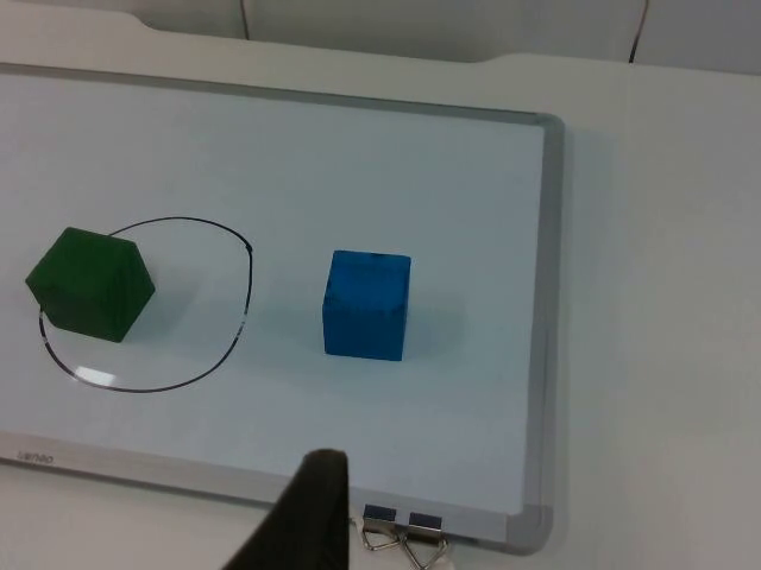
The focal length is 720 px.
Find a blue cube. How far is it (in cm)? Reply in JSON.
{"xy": [366, 304], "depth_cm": 43.5}
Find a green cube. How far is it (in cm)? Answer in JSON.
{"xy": [90, 284], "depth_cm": 44.9}
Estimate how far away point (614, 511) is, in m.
0.408
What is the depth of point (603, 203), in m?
0.576
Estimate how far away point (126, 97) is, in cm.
67.0
